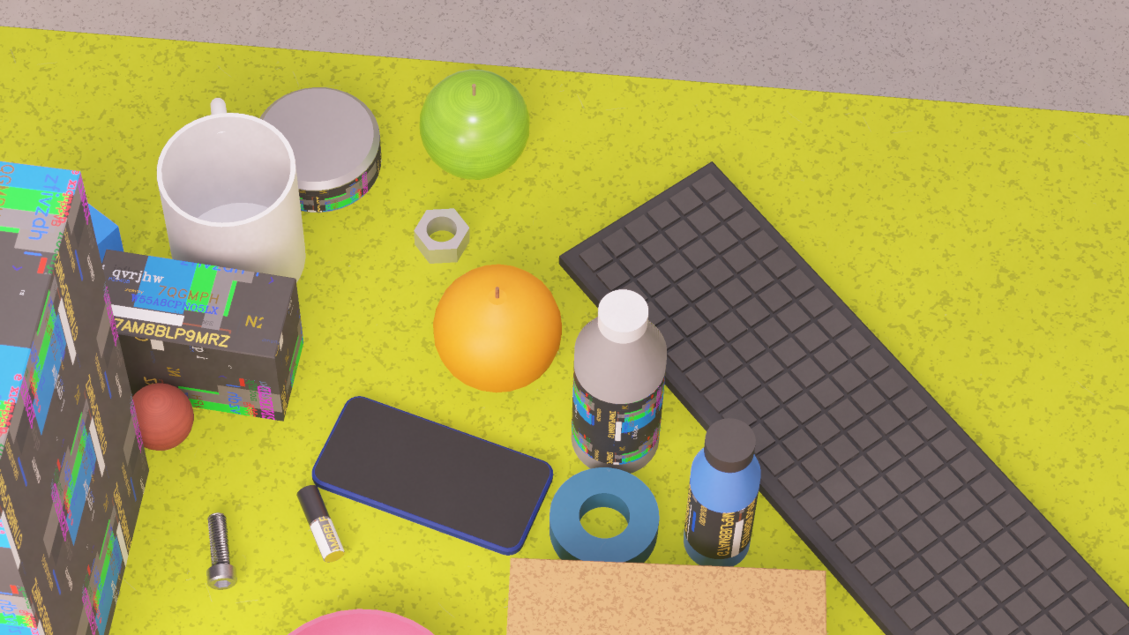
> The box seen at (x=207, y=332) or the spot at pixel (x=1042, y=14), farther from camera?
the spot at pixel (x=1042, y=14)
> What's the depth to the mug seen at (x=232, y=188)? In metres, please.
1.87m
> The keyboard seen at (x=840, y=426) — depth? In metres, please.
1.79m
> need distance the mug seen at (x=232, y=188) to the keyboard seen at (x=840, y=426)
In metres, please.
0.44m
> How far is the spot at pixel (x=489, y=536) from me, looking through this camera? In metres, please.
1.75m
